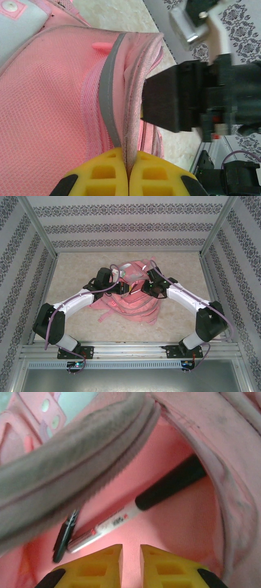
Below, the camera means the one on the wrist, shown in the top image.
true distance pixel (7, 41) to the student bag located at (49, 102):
3.5 in.
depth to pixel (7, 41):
6.9 in.
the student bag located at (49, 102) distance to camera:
6.3 in.
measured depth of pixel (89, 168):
2.7 in.
